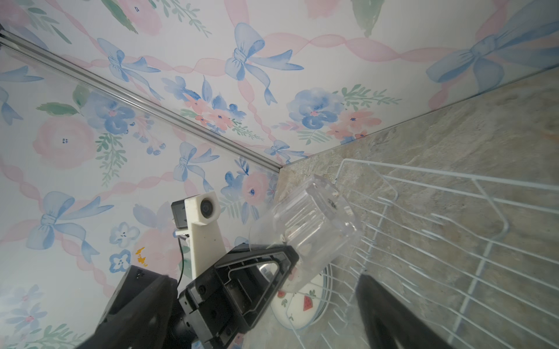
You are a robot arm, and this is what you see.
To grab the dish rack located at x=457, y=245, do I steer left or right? Right
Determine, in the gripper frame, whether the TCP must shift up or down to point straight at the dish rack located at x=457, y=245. Down
